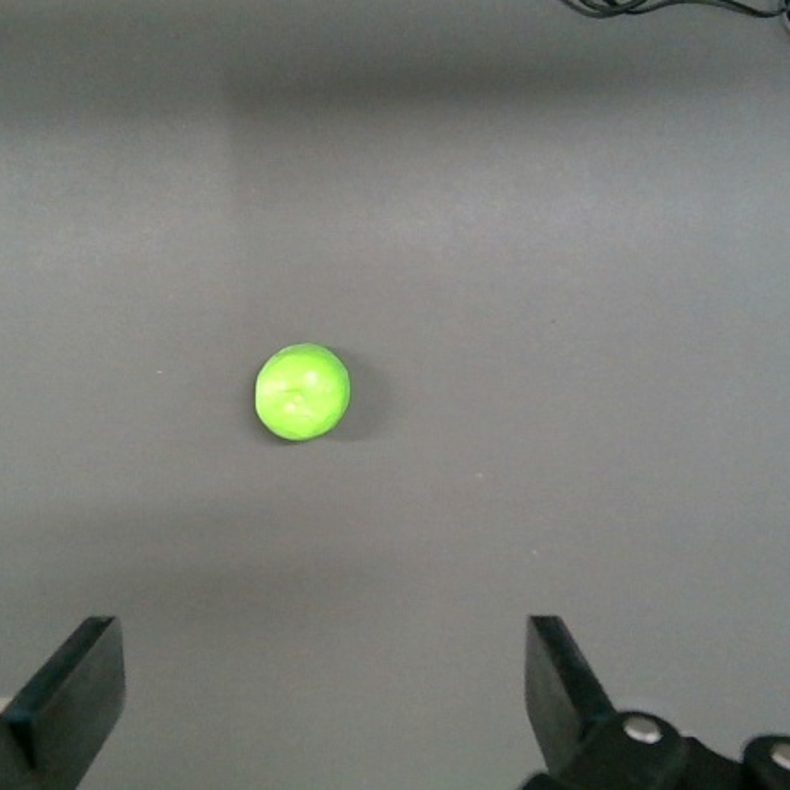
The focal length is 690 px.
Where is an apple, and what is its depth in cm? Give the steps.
Location: (300, 391)
Endpoints: (302, 343), (302, 441)
Span in pixels = 441 − 343 = 98 px
Physical span ≈ 7.7 cm
Depth = focal length × physical span / span in pixels = 690 × 7.7 / 98 = 54.2 cm
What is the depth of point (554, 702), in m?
0.125
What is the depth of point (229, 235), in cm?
58.0
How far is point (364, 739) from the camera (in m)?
0.641
